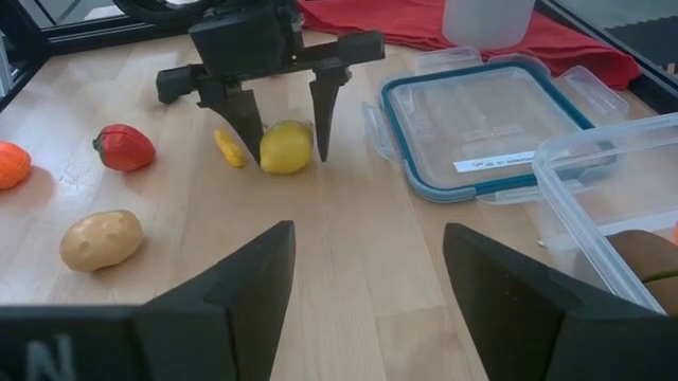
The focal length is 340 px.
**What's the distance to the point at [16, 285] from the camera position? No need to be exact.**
26 centimetres.

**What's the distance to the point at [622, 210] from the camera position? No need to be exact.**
25 centimetres.

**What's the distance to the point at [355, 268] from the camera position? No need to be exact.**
24 centimetres.

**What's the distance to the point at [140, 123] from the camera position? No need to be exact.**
39 centimetres.

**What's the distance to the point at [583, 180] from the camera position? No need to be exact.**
27 centimetres.

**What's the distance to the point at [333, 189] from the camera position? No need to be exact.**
29 centimetres.

